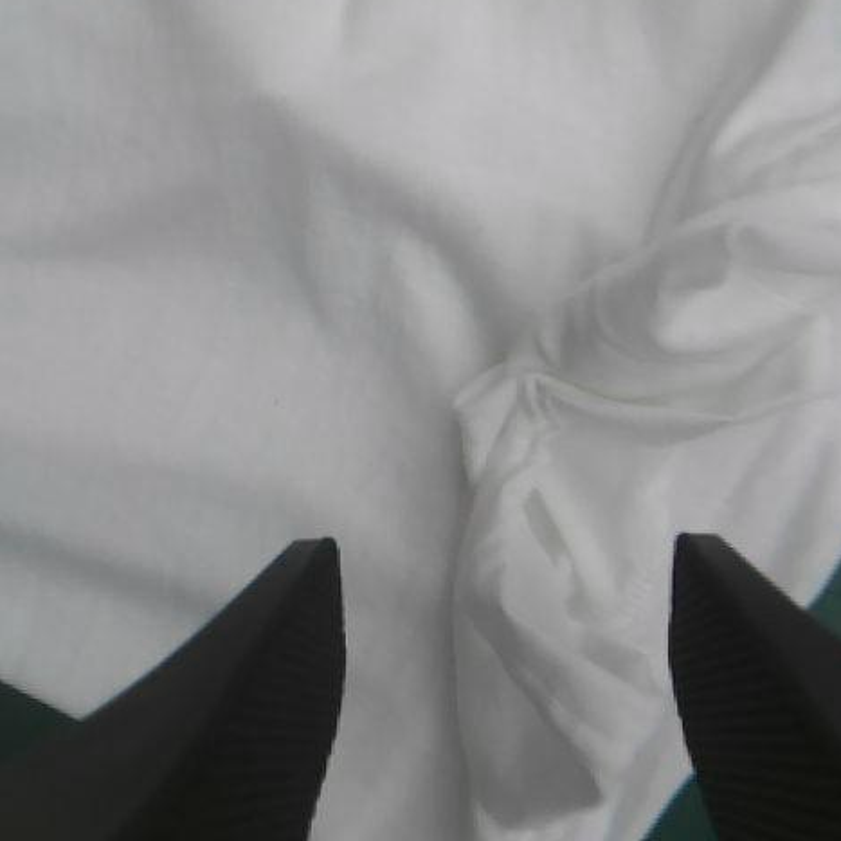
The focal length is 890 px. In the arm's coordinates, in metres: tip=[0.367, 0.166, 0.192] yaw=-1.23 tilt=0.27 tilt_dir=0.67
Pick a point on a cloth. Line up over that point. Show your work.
Cloth: pixel (238, 224)
Going straight down, the gripper lands at: (526, 455)
Gap right in the image ≈ -0.071 m
Gap up in the image ≈ 0.054 m
Image right, in the arm's axes = (cos(yaw), sin(yaw)) = (cos(-1.23), sin(-1.23)) = (0.334, -0.942)
Image up, in the arm's axes = (-sin(yaw), cos(yaw)) = (0.942, 0.334)
Move = gap right × image right + gap up × image up = -0.071 × (0.334, -0.942) + 0.054 × (0.942, 0.334) = (0.027, 0.085) m
New position = tip + move = (0.367, 0.166) + (0.027, 0.085) = (0.394, 0.251) m
Distance to move = √(0.027² + 0.085²) = 0.089 m
Lined up before moving (within 0.02 m)? 0.089 ≥ 0.02, so no
